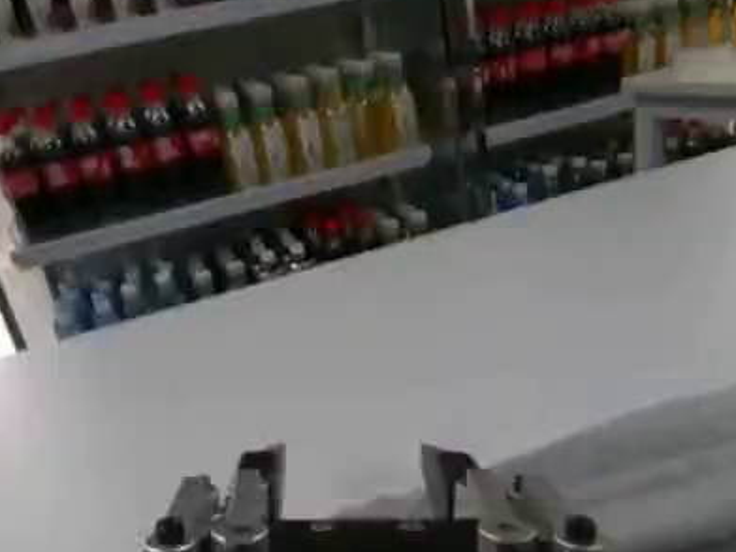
How far away from the viewer does the point at <539, 396> sit? 33.1 cm
How far away from the viewer does the point at <439, 204> sit? 142.5 cm
How far away from the viewer does the point at <416, 215> sit? 144.6 cm
How far away from the viewer does the point at <164, 347> sit? 46.3 cm
How far away from the viewer does the point at <520, 311> sit? 42.7 cm
How far away from the viewer does the point at <300, 277> sit? 55.9 cm
How far from the point at <520, 311> is the point at <164, 347>? 26.2 cm
Compute the depth of the point at <616, 349> in camera coordinates. 36.4 cm
